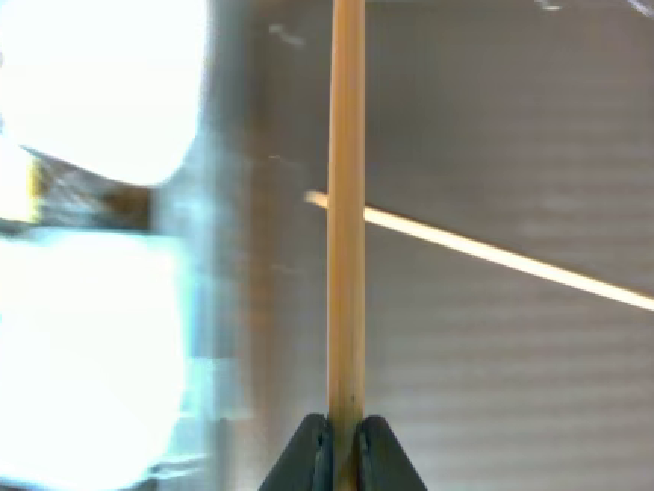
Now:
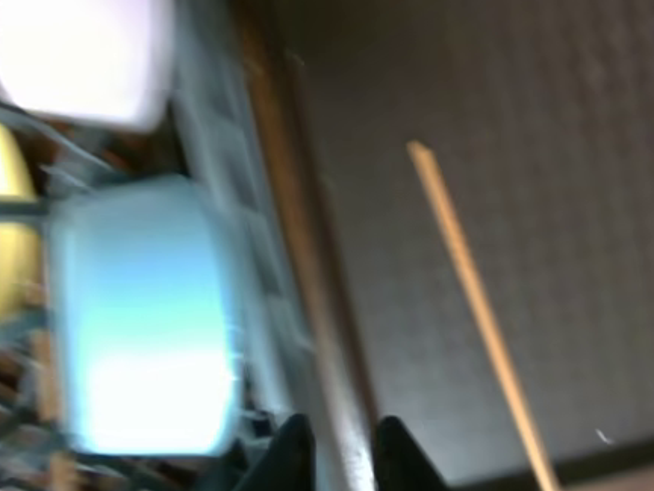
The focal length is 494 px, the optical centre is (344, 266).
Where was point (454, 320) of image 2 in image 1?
hidden
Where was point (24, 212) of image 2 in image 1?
out of view
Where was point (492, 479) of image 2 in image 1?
out of view
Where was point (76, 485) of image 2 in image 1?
out of view
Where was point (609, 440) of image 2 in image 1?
out of view
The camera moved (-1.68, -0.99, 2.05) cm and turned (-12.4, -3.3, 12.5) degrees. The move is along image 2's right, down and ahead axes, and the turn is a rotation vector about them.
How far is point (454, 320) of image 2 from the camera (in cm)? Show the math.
In image 1: hidden, so can't triangulate
Depth ≈ 28.5 cm
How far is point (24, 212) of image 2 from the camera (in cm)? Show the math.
In image 1: out of view, so can't triangulate
Depth ≈ 23.4 cm
